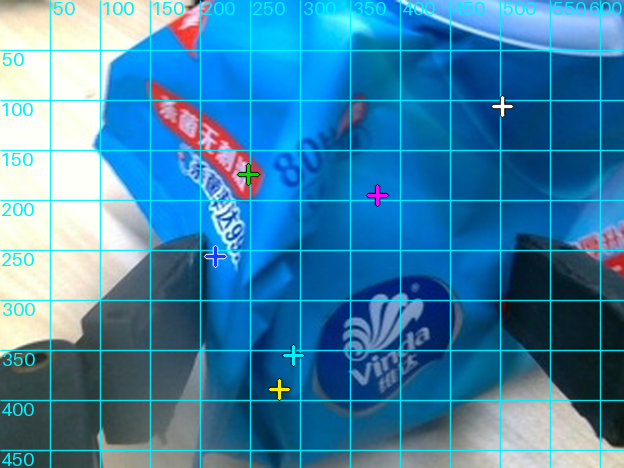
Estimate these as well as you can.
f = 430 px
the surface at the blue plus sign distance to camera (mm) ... 85
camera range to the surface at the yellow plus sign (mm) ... 85
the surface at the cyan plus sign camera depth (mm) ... 84
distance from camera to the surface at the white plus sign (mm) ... 82
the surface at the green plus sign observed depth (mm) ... 83
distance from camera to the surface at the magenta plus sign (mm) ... 82
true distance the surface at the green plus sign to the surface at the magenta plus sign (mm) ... 25
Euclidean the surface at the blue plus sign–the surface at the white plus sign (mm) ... 64
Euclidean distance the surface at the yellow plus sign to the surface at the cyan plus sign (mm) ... 8
